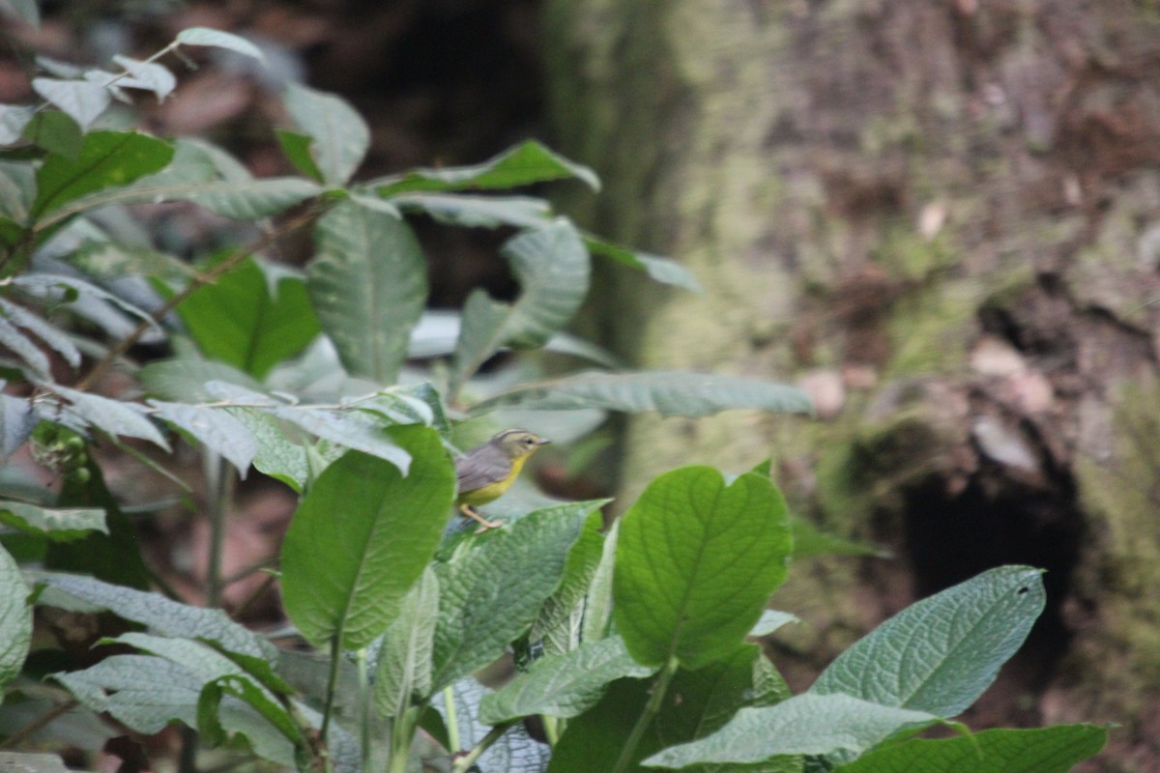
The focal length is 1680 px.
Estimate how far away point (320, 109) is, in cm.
115.9
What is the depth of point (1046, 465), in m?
1.257
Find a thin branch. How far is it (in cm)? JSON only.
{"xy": [188, 292], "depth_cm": 104.2}
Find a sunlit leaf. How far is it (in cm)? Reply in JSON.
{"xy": [653, 394], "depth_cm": 107.3}
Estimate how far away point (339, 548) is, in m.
0.809
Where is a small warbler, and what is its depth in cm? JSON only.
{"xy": [492, 470], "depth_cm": 117.7}
